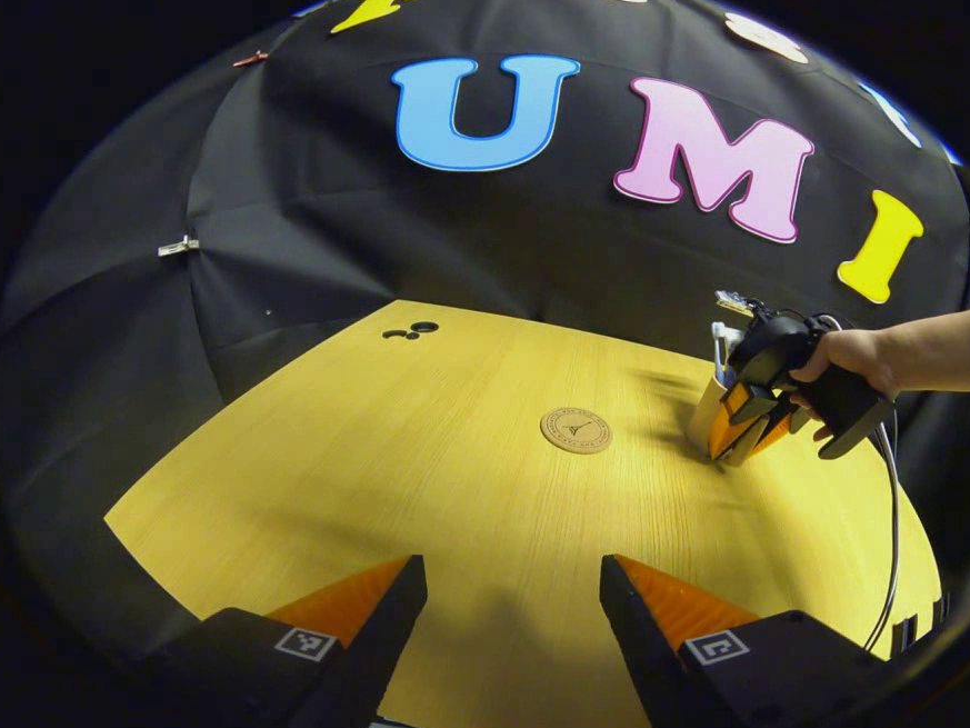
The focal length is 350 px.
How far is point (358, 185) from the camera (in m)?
0.53
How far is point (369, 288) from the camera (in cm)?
72.3
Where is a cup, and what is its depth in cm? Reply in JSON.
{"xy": [705, 406], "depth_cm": 41.3}
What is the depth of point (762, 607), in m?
0.22
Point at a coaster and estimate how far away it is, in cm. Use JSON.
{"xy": [575, 429], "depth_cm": 44.4}
